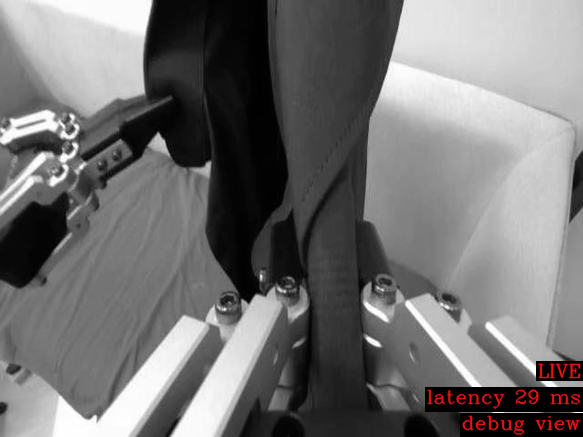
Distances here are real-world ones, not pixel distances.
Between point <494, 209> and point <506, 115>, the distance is 14.4 centimeters.
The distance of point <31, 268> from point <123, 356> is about 49.5 centimeters.
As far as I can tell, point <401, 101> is 64.7 centimeters from the camera.
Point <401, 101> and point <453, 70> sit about 14.1 centimeters from each other.
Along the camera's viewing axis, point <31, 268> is 18.4 centimeters out.
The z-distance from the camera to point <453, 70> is 66.6 centimeters.
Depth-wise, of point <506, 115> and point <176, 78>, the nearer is point <176, 78>.
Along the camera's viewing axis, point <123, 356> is 60.6 centimeters out.
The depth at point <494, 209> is 60.7 centimeters.
